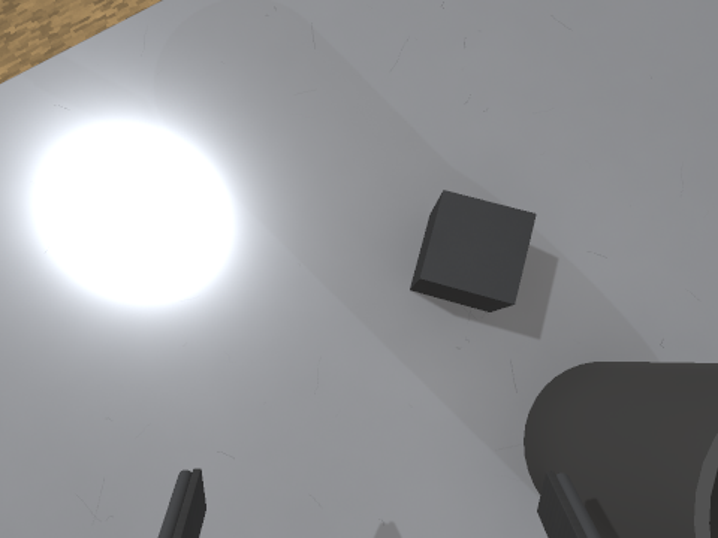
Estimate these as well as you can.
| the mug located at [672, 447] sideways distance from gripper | right: 7 centimetres |
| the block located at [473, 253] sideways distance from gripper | right: 4 centimetres |
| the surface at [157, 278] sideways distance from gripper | left: 9 centimetres |
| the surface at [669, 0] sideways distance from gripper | right: 15 centimetres |
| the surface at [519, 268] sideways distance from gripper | right: 6 centimetres |
